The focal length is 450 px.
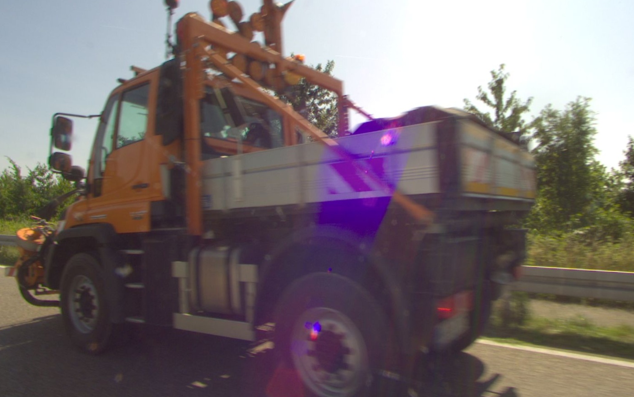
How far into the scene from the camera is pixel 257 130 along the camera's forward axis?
205 inches

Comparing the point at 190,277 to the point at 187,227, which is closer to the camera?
the point at 190,277

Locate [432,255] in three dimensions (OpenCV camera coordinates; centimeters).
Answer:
(83, 39, 315)

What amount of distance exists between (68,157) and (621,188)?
1314cm

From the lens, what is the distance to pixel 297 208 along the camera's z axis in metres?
3.18

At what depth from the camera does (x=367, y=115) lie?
5356mm

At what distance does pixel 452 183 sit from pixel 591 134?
11618 mm

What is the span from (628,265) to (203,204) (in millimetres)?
7584

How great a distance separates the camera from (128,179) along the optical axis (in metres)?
4.56

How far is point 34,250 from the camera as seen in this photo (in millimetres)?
5752

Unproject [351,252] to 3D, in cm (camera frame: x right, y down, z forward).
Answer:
(25, 38, 327)

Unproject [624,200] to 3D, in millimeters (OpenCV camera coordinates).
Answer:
(8798, 62, 12212)

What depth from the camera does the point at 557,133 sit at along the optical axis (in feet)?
39.4

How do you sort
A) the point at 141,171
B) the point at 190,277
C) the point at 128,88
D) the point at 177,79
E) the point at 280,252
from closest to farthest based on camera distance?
the point at 280,252
the point at 190,277
the point at 177,79
the point at 141,171
the point at 128,88

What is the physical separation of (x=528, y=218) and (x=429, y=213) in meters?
2.07

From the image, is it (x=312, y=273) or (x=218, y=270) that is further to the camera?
(x=312, y=273)

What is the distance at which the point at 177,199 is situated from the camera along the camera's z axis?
4.10 m

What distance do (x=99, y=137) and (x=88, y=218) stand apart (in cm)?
84

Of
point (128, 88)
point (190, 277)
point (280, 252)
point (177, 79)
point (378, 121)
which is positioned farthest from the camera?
point (378, 121)

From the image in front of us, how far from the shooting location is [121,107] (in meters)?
4.80

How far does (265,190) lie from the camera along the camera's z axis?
3.34 metres

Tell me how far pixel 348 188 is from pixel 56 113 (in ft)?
11.7
